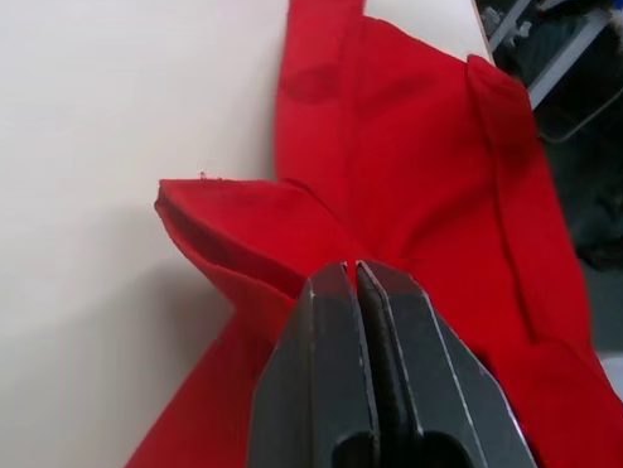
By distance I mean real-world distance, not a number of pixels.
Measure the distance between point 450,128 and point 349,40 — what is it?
0.09 metres

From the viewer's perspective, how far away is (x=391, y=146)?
264 mm

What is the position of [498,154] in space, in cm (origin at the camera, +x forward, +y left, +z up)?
(30.0, -11.2, 4.8)

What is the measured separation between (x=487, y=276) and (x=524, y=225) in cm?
5.0

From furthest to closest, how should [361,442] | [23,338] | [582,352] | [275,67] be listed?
1. [275,67]
2. [582,352]
3. [23,338]
4. [361,442]

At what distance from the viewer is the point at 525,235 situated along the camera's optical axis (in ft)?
0.82

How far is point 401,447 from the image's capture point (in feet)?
0.19

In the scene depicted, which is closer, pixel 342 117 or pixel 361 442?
pixel 361 442

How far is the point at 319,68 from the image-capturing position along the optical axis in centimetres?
28.7

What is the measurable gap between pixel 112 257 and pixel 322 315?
110 mm

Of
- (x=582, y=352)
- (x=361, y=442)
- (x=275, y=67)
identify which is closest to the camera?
(x=361, y=442)

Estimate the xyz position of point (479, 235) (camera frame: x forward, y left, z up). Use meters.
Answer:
(0.243, -0.082, -0.001)

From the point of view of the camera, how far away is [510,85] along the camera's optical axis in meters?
0.39

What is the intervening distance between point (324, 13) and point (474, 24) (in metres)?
0.24

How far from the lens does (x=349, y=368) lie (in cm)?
6.3

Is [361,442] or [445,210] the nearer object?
[361,442]

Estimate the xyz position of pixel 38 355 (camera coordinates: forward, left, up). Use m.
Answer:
(0.132, 0.074, -0.033)

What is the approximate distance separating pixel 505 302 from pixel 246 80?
17.0 cm

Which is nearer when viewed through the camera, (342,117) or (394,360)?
(394,360)

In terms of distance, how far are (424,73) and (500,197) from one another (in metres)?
0.13

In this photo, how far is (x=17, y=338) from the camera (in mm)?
132

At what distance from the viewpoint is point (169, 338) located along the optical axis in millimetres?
148

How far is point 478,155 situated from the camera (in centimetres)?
29.6
